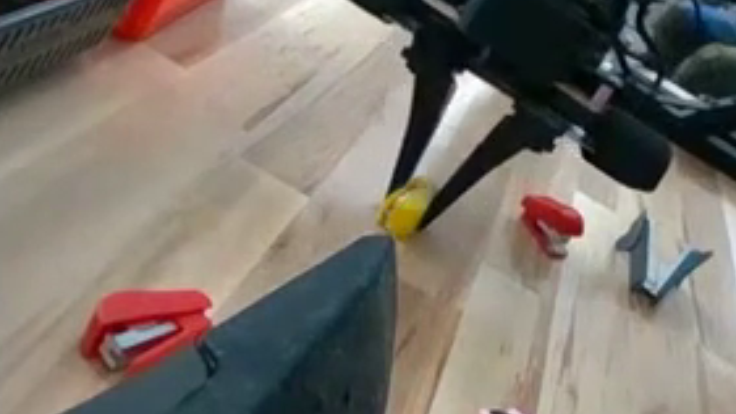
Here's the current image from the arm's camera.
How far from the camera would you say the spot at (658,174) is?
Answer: 0.393m
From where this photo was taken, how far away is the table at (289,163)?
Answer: 0.431m
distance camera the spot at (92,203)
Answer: 0.349m
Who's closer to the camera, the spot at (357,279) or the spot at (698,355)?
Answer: the spot at (357,279)
